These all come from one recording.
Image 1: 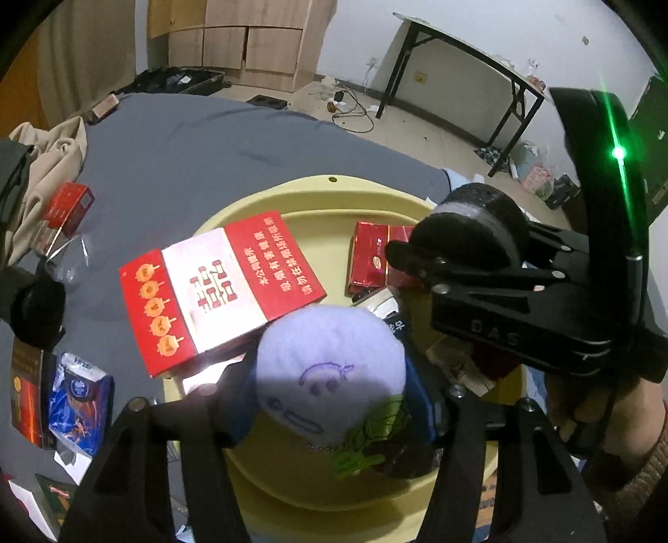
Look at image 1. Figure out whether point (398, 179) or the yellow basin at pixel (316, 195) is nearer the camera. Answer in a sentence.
That would be the yellow basin at pixel (316, 195).
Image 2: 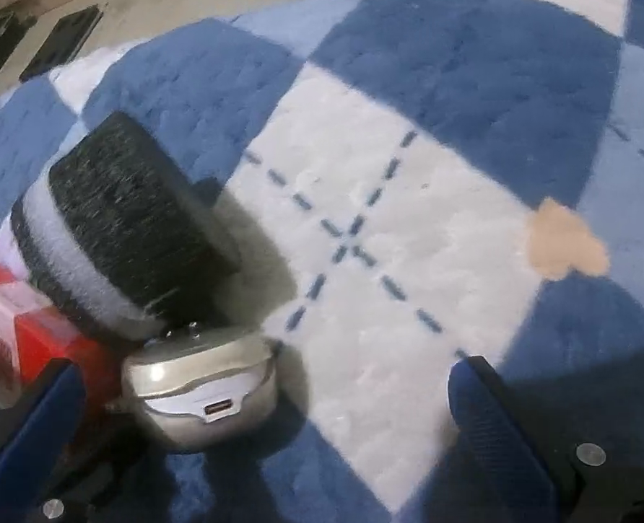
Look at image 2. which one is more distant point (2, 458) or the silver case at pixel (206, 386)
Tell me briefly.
The silver case at pixel (206, 386), by depth.
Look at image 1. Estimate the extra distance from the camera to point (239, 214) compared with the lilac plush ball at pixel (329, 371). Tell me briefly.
Close to 7.4cm.
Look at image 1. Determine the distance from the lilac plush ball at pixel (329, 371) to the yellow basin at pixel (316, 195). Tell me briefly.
About 13.6cm apart.
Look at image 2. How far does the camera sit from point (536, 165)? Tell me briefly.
14.1cm, roughly.
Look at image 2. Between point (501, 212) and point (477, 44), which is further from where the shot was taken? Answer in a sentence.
Point (477, 44) is more distant.
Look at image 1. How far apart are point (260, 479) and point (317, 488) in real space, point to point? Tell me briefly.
Close to 3.3cm.
